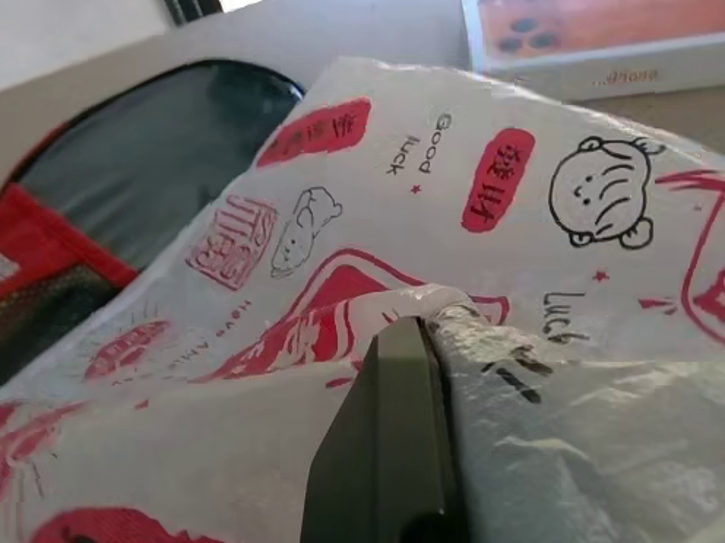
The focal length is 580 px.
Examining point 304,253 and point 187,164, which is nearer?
point 304,253

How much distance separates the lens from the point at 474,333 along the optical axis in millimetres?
86

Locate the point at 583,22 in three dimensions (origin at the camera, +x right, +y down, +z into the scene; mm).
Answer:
(127, -144, 335)

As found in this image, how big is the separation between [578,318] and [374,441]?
0.06m

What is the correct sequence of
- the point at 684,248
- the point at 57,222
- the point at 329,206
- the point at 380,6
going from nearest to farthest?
the point at 684,248 < the point at 329,206 < the point at 57,222 < the point at 380,6

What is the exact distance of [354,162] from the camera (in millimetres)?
165

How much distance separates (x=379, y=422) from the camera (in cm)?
6.8

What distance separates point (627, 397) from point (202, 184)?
0.28m

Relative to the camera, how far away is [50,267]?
291 millimetres

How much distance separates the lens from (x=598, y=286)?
0.12 meters

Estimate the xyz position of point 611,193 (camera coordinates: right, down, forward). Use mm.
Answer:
(52, -16, 121)

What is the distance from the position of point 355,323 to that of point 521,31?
286 millimetres

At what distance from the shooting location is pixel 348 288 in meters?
0.15

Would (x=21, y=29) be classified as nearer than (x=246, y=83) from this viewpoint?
No

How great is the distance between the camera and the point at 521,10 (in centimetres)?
35.6

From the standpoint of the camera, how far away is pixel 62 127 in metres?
0.39

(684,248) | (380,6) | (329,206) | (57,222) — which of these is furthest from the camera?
(380,6)

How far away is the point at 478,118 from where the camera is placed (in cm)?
14.8

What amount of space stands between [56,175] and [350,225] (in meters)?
0.27

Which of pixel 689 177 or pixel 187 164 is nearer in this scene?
pixel 689 177

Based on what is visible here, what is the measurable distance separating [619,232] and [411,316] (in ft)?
0.16

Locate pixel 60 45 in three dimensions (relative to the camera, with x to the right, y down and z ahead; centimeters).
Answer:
(-30.1, -22.5, 58.9)

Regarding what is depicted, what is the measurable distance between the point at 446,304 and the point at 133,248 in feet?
0.75
